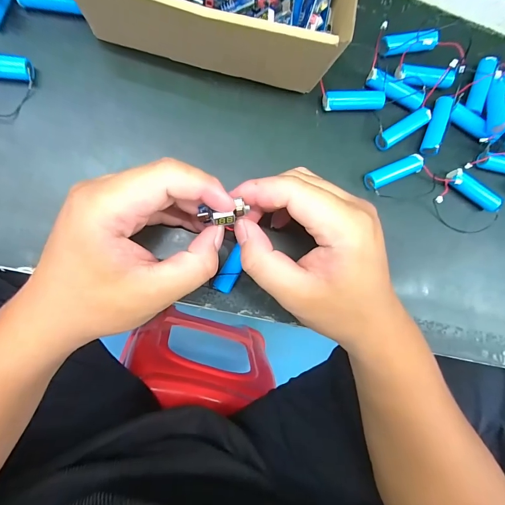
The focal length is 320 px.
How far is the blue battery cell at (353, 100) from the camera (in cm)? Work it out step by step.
Endpoints: (321, 101), (385, 100)
Actual size: about 5.3 cm
Size in pixels = sqrt((385 - 321)^2 + (101 - 100)^2) = 64 px
Depth = focal length * actual size / size in pixels = 320 * 5.3 / 64 = 26.5 cm
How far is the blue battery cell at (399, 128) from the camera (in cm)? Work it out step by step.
Endpoints: (376, 146), (430, 111)
Actual size: about 5.5 cm
Size in pixels = sqrt((430 - 376)^2 + (146 - 111)^2) = 64 px
Depth = focal length * actual size / size in pixels = 320 * 5.5 / 64 = 27.5 cm
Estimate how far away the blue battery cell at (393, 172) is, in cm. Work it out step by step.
Endpoints: (364, 184), (423, 159)
Actual size: about 5.4 cm
Size in pixels = sqrt((423 - 364)^2 + (184 - 159)^2) = 64 px
Depth = focal length * actual size / size in pixels = 320 * 5.4 / 64 = 27.0 cm
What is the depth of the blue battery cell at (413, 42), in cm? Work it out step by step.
Endpoints: (381, 46), (439, 39)
Actual size: about 4.9 cm
Size in pixels = sqrt((439 - 381)^2 + (46 - 39)^2) = 58 px
Depth = focal length * actual size / size in pixels = 320 * 4.9 / 58 = 27.0 cm
